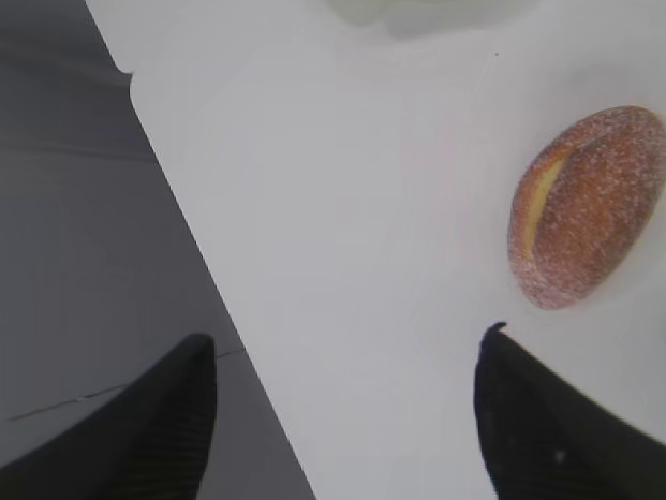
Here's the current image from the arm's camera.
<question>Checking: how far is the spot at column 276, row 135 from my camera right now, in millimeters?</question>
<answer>456 millimeters.</answer>
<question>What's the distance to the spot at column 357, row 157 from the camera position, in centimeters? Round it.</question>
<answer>41 centimeters.</answer>
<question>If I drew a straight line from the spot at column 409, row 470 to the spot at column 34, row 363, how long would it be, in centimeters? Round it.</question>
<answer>45 centimeters.</answer>
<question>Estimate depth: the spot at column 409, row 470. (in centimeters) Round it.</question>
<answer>40 centimeters.</answer>
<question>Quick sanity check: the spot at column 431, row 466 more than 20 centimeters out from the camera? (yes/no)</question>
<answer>Yes.</answer>
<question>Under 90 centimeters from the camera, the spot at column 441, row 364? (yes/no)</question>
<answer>Yes.</answer>
